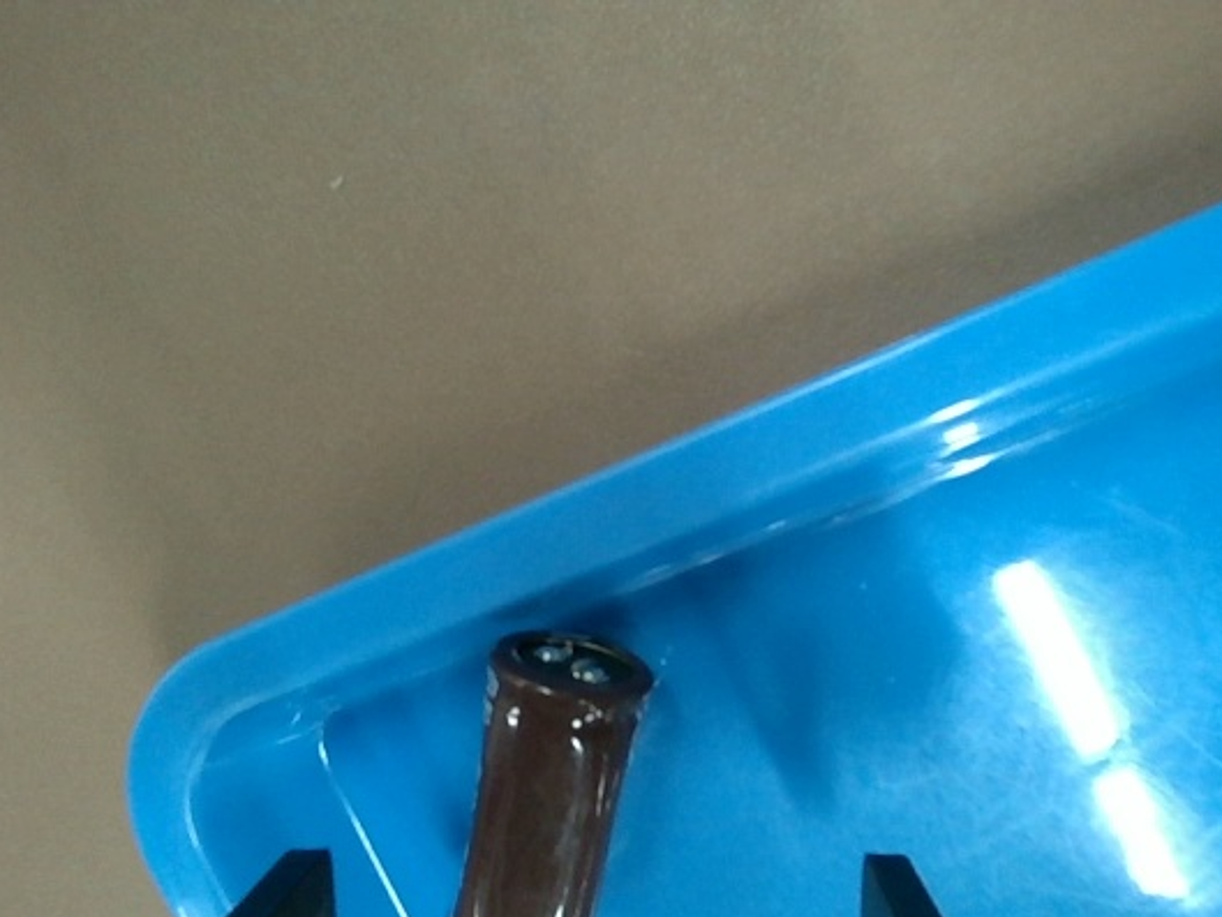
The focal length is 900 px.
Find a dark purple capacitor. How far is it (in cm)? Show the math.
Pixel: (567, 694)
Opposite edges: (477, 804), (610, 824)
Size in the image = sqrt((610 - 477)^2 + (824 - 804)^2) = 134 px
Actual size ≈ 2.3 cm
Distance = focal length * actual size / size in the image = 900 * 2.3 / 134 = 15.4 cm
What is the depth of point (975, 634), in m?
0.160
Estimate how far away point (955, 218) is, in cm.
14.9
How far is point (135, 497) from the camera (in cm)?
18.4
